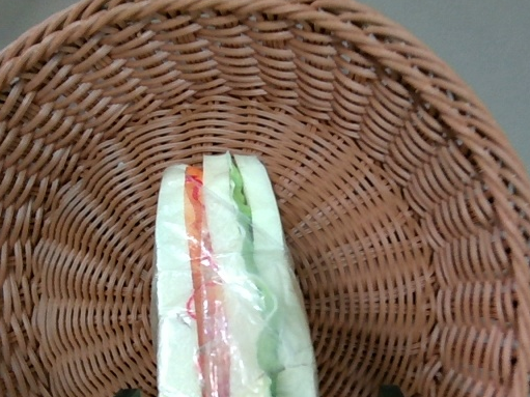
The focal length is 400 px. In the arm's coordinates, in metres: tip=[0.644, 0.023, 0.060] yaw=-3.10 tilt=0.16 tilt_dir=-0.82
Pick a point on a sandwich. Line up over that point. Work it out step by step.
Sandwich: pixel (230, 343)
Where the gripper would land: (257, 374)
Error right in the picture ≈ -0.001 m
Error up in the picture ≈ 0.025 m
Picture right, in the arm's axes = (cos(yaw), sin(yaw)) = (cos(-3.10), sin(-3.10)) = (-0.999, -0.042)
Picture up, in the arm's axes = (-sin(yaw), cos(yaw)) = (0.042, -0.999)
Move = error right × picture right + error up × picture up = -0.001 × (-0.999, -0.042) + 0.025 × (0.042, -0.999) = (0.002, -0.025) m
New position = tip + move = (0.644, 0.023) + (0.002, -0.025) = (0.646, -0.002) m
Length of the move = √(0.002² + (-0.025)²) = 0.025 m
Lined up to begin with (within 0.02 m)? 0.025 ≥ 0.02, so no
